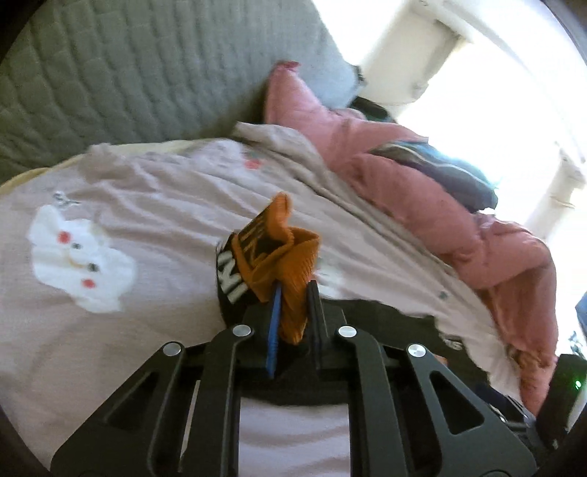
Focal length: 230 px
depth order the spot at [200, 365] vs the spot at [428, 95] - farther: The spot at [428, 95]
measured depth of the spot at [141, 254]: 0.185 m
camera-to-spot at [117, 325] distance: 0.124 m
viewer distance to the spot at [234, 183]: 0.336 m
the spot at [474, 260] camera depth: 0.523 m
